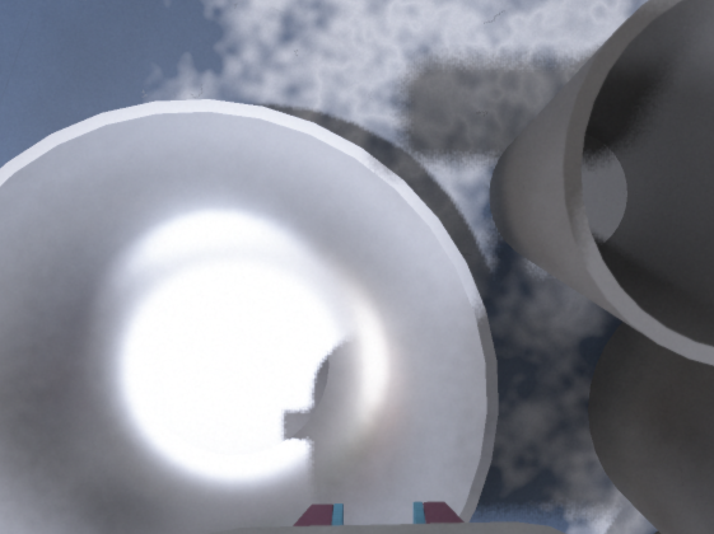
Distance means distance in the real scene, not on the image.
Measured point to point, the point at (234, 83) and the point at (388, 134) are 5.2 cm apart.
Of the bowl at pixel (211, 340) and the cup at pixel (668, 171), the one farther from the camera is the bowl.
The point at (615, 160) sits 20.5 cm from the camera.
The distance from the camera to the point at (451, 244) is 16.2 cm.
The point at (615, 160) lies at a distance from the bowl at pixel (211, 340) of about 14.2 cm.
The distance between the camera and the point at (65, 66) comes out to 20.6 cm.
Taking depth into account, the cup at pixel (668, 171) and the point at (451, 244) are 7.2 cm apart.
